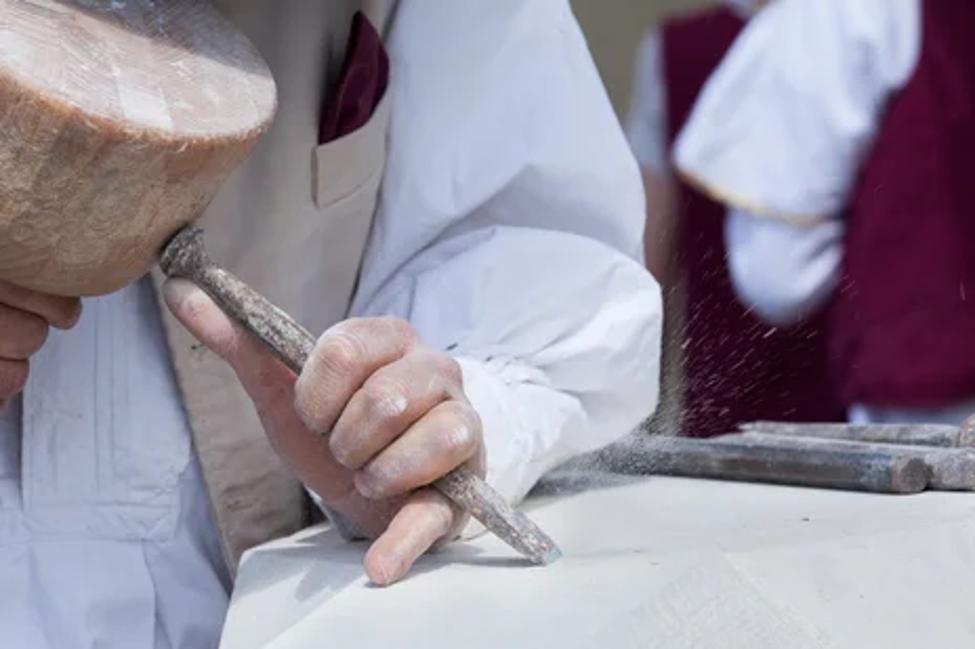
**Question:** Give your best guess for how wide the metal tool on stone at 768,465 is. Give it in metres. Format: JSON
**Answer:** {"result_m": 0.02}

